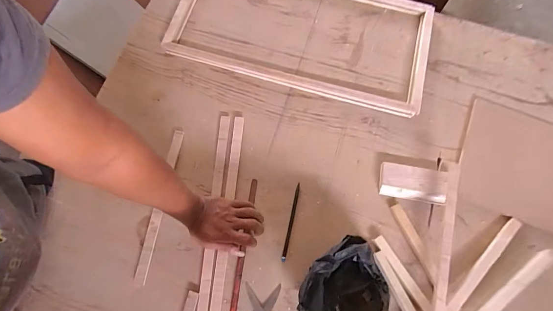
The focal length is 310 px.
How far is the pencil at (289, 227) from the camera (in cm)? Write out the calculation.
Opposite edges: (299, 183), (282, 262)
True size across the line of sight ~ 17.3 cm
Size in pixels = sqrt((299 - 282)**2 + (262 - 183)**2) = 81 px
Distance from the camera = focal length * true size / size in pixels = 310 * 17.3 / 81 = 66.2 cm
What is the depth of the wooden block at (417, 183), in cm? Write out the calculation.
Opposite edges: (379, 178), (447, 189)
True size across the line of sight ~ 15.1 cm
Size in pixels = sqrt((447 - 379)**2 + (189 - 178)**2) = 69 px
Distance from the camera = focal length * true size / size in pixels = 310 * 15.1 / 69 = 67.8 cm
